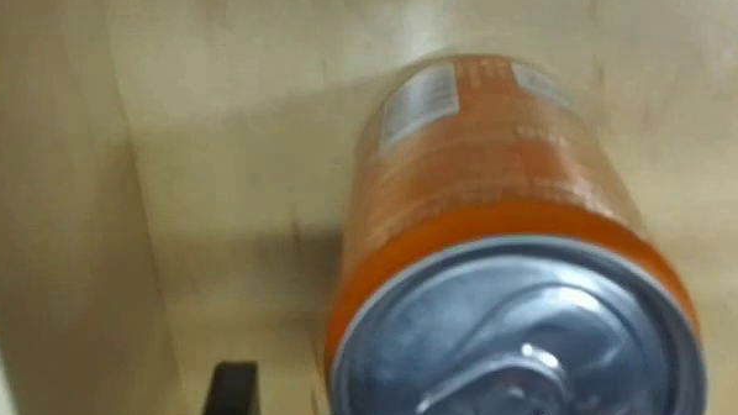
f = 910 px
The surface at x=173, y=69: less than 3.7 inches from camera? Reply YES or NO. NO
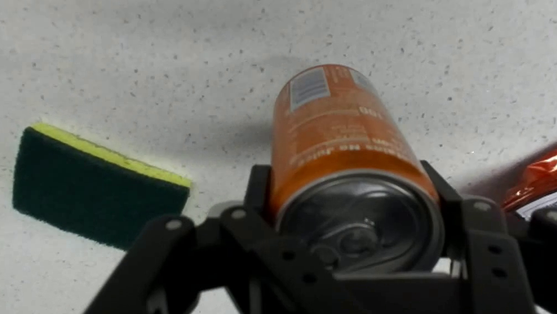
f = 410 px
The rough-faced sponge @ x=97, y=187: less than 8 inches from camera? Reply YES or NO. NO
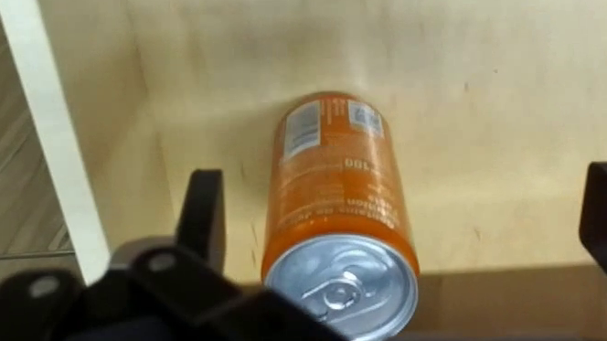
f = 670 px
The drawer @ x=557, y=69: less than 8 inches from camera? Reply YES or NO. NO
